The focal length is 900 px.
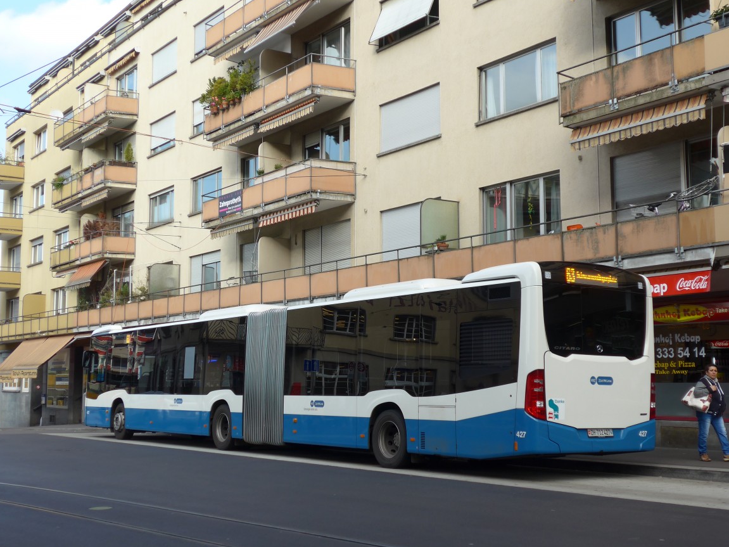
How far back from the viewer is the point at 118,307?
38.0 metres

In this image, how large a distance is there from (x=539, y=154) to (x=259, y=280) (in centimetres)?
1310

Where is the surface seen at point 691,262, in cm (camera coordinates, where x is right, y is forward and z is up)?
(582, 1603, 19)

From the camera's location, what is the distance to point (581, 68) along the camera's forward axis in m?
20.1

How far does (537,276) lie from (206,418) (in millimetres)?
11003

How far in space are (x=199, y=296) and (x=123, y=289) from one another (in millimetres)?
9167

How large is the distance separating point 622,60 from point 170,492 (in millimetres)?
13229

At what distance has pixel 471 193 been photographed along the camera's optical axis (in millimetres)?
23272

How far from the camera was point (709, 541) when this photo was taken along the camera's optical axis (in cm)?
787

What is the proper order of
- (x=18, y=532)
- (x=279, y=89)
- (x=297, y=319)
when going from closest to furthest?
1. (x=18, y=532)
2. (x=297, y=319)
3. (x=279, y=89)

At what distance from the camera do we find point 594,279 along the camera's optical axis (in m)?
13.4

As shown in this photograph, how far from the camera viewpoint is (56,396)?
146ft

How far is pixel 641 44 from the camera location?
671 inches

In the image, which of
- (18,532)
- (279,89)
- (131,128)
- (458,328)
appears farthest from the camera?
(131,128)

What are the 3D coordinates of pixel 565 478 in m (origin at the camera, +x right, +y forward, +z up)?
(2.99, 13.35, -3.03)

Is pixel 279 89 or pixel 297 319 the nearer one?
pixel 297 319

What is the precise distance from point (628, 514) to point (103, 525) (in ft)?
18.0

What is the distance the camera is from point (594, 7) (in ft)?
65.7

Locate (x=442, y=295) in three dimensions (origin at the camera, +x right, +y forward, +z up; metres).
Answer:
(1.25, 14.44, -0.36)

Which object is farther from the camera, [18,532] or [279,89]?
[279,89]

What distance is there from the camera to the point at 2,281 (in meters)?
54.0

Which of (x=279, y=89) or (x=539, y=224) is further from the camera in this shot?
(x=279, y=89)

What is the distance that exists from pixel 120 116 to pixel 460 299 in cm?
3200
